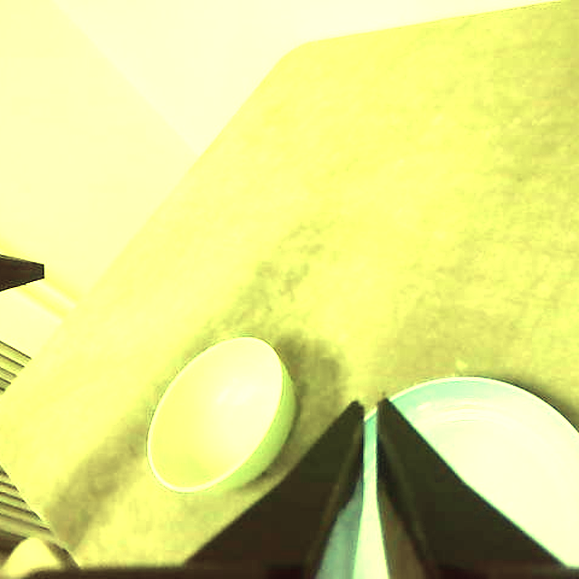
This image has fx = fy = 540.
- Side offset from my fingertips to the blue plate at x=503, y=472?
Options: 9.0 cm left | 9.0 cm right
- 9.0 cm right
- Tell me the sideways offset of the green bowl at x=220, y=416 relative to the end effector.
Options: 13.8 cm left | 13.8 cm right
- 13.8 cm left
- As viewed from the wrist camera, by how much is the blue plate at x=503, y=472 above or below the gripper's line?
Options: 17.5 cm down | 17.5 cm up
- 17.5 cm down
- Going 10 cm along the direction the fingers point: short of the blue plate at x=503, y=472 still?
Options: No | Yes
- Yes
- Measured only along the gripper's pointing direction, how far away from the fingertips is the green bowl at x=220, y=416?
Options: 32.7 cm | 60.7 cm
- 32.7 cm
